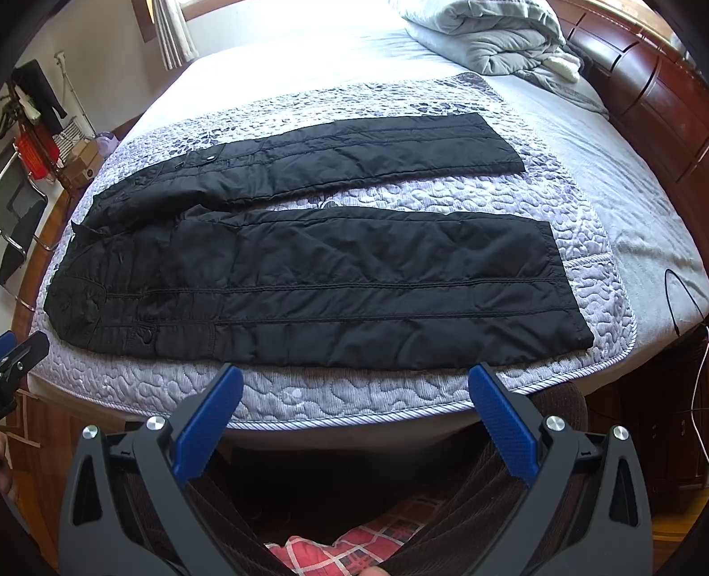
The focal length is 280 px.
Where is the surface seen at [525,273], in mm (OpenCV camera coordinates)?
(218, -20, 302)

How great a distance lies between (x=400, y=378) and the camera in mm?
275

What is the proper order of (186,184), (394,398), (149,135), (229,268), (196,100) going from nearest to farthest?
(394,398)
(229,268)
(186,184)
(149,135)
(196,100)

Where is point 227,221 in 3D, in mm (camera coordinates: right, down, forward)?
(-167, -87, 326)

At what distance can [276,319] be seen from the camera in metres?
0.288

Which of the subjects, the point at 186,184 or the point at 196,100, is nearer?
the point at 186,184

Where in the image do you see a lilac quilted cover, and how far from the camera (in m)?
(354,394), 0.271 m

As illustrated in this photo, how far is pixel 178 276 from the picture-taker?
0.297 m

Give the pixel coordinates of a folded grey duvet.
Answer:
[483, 37]

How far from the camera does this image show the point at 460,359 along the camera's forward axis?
26.5cm

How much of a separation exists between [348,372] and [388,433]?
0.082 metres

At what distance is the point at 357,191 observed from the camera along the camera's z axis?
13.81 inches

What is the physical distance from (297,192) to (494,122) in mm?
503

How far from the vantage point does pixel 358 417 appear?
0.259 m

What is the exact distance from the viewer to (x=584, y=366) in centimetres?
23.6

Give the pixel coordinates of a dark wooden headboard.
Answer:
[644,100]

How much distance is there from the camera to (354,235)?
1.035 feet

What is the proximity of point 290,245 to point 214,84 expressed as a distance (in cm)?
98.5

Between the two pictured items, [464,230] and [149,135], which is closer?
[464,230]

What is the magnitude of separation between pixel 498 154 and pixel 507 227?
0.581 ft
